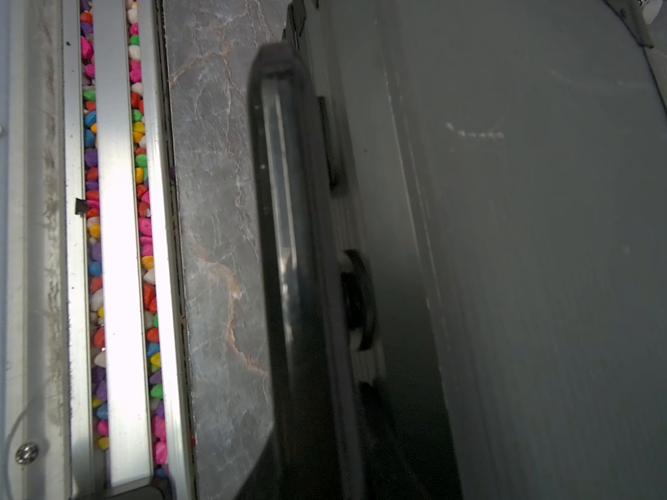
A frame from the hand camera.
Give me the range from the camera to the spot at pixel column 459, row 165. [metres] 0.097 m
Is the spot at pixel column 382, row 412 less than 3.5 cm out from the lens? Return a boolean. false
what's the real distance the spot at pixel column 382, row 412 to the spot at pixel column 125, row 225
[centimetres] 19.0 cm
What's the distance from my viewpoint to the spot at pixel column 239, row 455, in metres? 0.173 m
